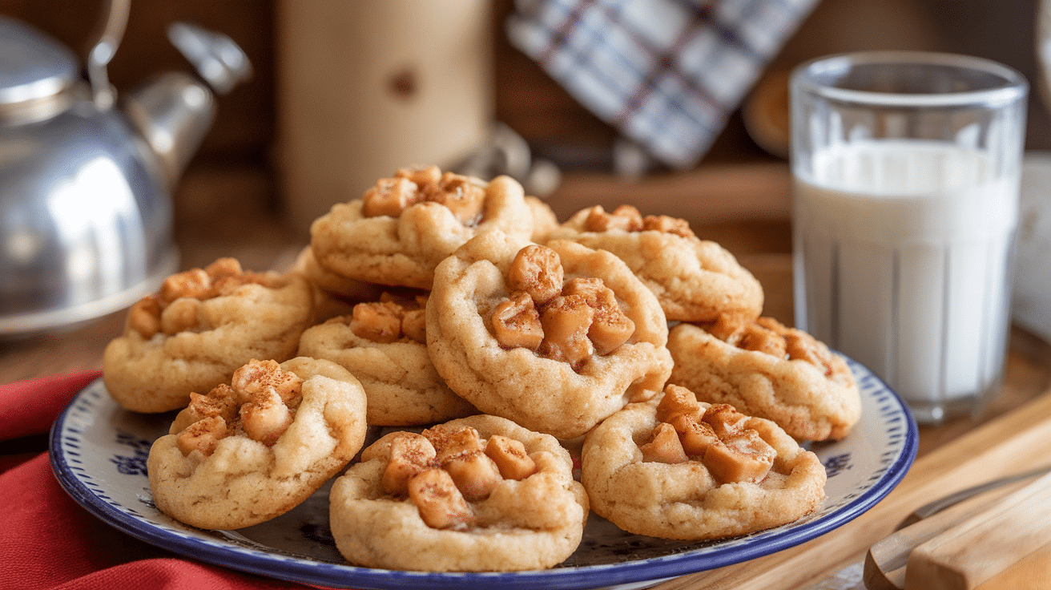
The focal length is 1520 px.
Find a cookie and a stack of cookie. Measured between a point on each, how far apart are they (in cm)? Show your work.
Cookie: at (460, 499), depth ≈ 38.3 cm
Stack of cookie: at (481, 381), depth ≈ 41.1 cm
Gap across the image ≈ 2.9 cm
Depth gap = 41.1 − 38.3 = 2.8 cm
Straight-line distance = √(gap across the image² + depth gap²) = √(2.9² + 2.8²) = 4.0 cm
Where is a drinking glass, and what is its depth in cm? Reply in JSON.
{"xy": [910, 219], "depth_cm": 52.8}
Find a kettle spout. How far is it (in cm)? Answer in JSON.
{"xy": [185, 96], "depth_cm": 67.1}
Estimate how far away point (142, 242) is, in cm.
62.6
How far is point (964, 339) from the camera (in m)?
0.551
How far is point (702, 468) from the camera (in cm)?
40.0
